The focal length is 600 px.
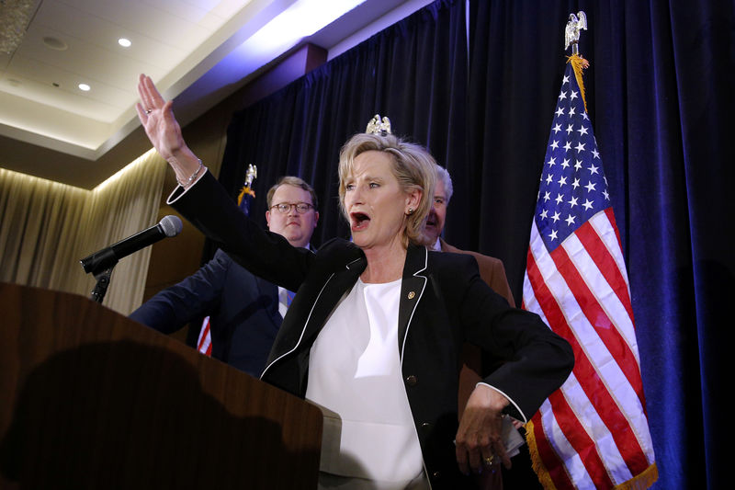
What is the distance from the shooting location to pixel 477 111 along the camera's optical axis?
378 cm

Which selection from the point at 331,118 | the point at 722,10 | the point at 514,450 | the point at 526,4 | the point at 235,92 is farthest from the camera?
the point at 235,92

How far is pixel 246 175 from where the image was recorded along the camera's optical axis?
19.7 ft

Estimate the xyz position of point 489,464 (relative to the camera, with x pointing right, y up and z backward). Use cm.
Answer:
(24, -43, -119)

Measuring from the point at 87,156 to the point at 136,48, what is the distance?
3.04 metres

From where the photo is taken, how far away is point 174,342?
2.61 feet

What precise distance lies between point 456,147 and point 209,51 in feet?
12.4

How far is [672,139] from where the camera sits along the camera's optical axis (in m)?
2.70

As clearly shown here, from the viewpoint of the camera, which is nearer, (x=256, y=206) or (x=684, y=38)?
(x=684, y=38)

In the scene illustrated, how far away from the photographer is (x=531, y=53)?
11.6ft

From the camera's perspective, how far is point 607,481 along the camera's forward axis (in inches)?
89.0

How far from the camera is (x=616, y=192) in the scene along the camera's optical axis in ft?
9.45

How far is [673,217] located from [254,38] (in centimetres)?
431

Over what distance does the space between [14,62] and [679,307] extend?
811 centimetres

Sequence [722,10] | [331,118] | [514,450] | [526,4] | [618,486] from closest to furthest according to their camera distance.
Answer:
1. [514,450]
2. [618,486]
3. [722,10]
4. [526,4]
5. [331,118]

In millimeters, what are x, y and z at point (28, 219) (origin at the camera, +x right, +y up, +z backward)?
(-5875, 446, -10398)

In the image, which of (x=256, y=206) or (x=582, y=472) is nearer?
(x=582, y=472)

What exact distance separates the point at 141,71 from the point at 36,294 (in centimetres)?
756

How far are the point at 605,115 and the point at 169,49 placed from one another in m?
5.45

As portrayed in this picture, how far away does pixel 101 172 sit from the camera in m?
9.88

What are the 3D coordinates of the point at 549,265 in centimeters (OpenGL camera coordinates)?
(84, -9, -277)

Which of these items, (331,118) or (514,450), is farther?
(331,118)

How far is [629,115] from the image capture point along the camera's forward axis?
290 centimetres
